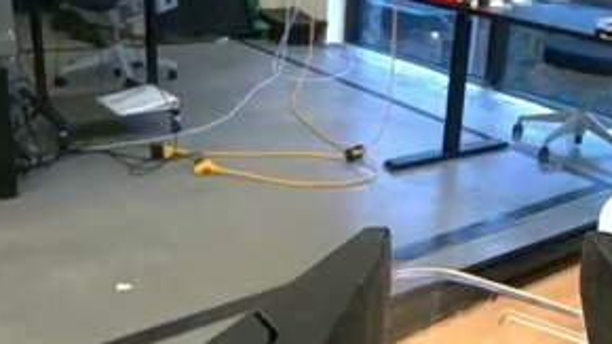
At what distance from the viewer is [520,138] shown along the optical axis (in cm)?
348.1

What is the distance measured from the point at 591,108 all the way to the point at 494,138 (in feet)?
2.601

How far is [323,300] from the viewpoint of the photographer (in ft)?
0.261

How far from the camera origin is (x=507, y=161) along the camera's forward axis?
3174 millimetres

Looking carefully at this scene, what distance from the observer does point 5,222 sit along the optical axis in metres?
2.465

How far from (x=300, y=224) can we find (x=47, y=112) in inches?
47.89

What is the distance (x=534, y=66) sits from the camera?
4.110 m

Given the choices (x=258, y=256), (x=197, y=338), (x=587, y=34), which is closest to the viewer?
(x=197, y=338)

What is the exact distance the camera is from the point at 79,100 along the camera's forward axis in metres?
3.364

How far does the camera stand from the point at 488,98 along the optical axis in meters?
4.198

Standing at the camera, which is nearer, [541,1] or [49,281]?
[49,281]

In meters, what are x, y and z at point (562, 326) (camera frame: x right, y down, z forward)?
(0.169, 0.102, 0.435)

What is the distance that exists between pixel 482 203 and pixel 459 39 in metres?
0.758

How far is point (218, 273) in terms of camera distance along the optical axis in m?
2.172

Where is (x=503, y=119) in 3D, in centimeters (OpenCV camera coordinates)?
(112.8, -29.9, 377.4)

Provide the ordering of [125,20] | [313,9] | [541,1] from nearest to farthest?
1. [541,1]
2. [125,20]
3. [313,9]

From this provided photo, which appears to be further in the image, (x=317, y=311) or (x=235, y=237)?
(x=235, y=237)

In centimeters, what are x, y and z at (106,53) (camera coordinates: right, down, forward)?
(-99.1, -60.5, 365.4)

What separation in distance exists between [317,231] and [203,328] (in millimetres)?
675

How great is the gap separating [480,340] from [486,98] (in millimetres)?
3962

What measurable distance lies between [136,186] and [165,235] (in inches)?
17.47

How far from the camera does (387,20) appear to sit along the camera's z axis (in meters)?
4.998

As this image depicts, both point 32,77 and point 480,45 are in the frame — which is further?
point 480,45
